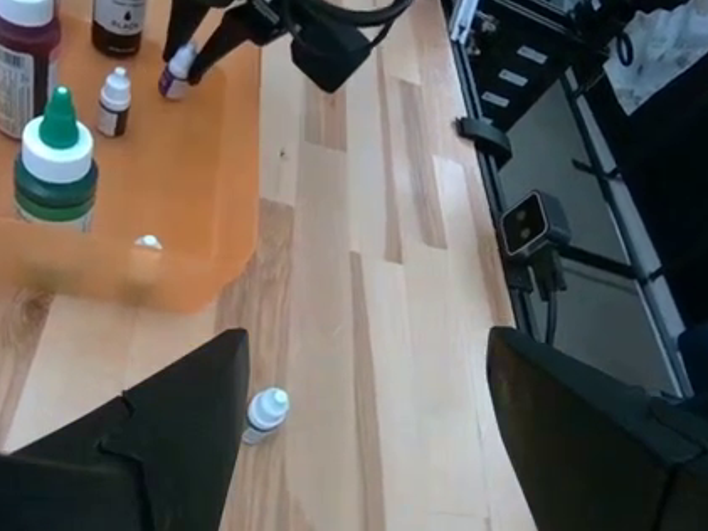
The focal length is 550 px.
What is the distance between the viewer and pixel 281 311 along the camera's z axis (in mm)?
343

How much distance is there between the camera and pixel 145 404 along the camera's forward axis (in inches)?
2.79

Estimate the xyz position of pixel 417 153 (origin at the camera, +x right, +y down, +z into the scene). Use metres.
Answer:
(0.057, -0.102, 0.501)

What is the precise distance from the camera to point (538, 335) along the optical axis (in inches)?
17.21

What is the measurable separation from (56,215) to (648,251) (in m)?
2.470

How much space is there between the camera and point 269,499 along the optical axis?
27.8 cm

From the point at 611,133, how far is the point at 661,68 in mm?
342

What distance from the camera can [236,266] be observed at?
27.1 centimetres

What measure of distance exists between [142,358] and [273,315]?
8.4cm

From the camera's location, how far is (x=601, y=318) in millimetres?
1982

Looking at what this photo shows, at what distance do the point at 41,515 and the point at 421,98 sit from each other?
1.833 feet

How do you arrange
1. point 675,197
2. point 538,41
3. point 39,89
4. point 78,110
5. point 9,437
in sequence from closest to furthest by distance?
1. point 9,437
2. point 39,89
3. point 78,110
4. point 538,41
5. point 675,197

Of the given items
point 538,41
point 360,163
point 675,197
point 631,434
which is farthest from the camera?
point 675,197

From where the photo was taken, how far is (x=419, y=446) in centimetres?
33.6

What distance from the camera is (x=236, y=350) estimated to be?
0.093 meters

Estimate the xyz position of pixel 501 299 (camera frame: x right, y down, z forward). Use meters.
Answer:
(0.118, 0.028, 0.444)

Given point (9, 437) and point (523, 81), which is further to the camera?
point (523, 81)

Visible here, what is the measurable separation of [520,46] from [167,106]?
1.920ft

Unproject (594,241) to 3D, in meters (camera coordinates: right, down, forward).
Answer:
(0.974, -0.100, 2.267)

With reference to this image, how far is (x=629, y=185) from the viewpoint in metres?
2.517

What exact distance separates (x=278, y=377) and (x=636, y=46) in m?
2.990

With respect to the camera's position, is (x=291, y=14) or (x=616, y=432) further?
(x=291, y=14)

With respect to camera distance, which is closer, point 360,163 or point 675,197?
point 360,163
